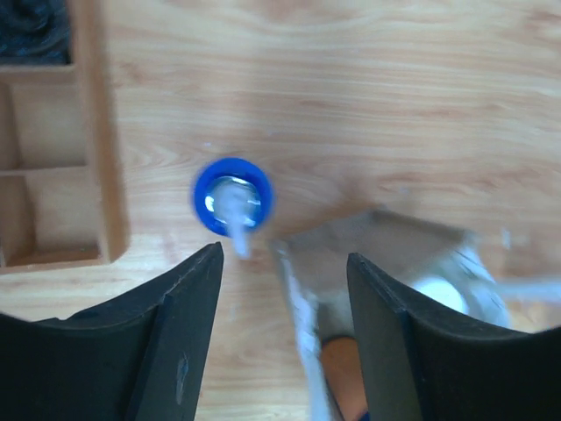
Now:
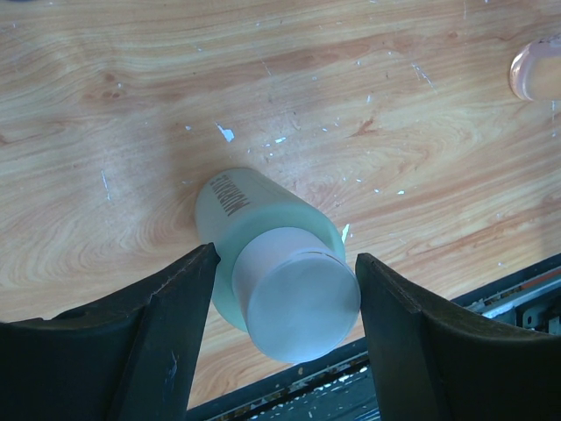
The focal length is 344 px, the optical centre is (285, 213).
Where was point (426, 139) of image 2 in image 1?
hidden
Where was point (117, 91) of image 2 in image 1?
[258, 261]
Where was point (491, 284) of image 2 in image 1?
out of view
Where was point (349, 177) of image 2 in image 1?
hidden
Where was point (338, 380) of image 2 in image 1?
out of view
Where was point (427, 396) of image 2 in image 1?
on the gripper
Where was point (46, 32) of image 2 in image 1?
hidden
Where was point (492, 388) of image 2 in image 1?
on the gripper
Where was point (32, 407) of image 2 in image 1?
on the gripper
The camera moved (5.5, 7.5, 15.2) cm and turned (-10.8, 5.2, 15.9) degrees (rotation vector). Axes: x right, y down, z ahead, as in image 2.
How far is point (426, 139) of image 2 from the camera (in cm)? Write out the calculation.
Match in image 1: hidden, so can't triangulate
Depth ≈ 31.0 cm
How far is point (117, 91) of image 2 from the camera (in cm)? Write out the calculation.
Match in image 1: (258, 261)
Lens distortion: small
With the camera's turn undone = (258, 261) rotated by (10.8, -5.2, -15.9) degrees = (232, 207)
Disparity in y = 207 - 91 = 116 px
Pixels from centre = 207 - 213 = -6 px
Depth = (focal length × move down - pixels from centre × move ahead) / disparity = (344 × 7.5 - (-6) × 15.2) / 116 = (2580 - (-91.2)) / 116 = 2671.2 / 116 = 23.0 cm
